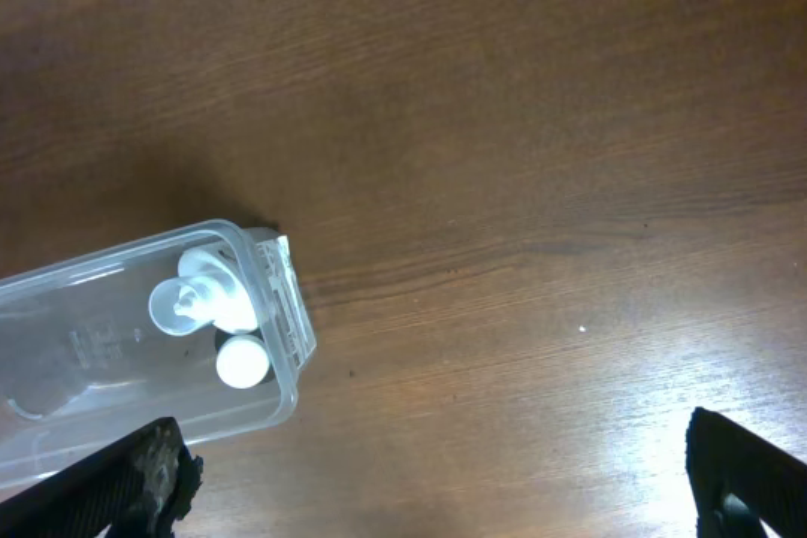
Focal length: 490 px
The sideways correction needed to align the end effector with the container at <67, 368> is 31 cm left.
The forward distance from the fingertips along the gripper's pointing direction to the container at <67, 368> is 27 cm.
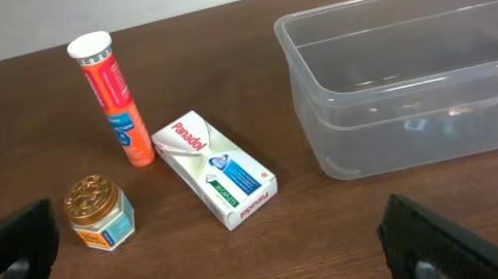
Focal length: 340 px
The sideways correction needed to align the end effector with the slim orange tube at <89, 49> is 10 cm left.
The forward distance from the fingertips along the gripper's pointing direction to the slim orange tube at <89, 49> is 17 cm.
